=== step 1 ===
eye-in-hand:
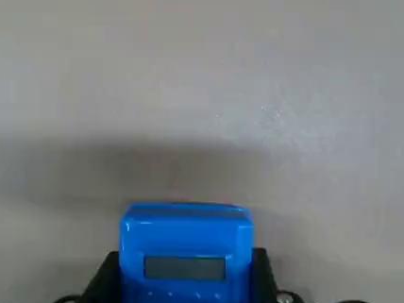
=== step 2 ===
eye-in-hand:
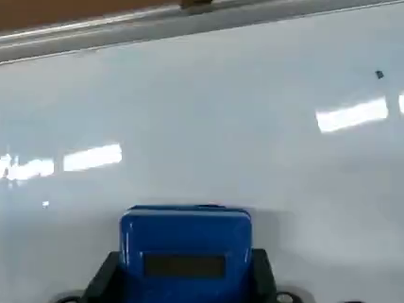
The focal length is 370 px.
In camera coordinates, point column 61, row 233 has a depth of one hundred eighty-four millimetres.
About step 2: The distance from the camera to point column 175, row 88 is one hundred seventy-nine millimetres.
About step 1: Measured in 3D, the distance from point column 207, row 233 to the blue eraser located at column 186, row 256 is eleven millimetres.
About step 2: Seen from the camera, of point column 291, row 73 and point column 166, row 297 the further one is point column 291, row 73.
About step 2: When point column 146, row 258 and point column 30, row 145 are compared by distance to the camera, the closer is point column 146, row 258.
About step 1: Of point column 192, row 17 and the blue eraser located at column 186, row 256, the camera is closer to the blue eraser located at column 186, row 256.
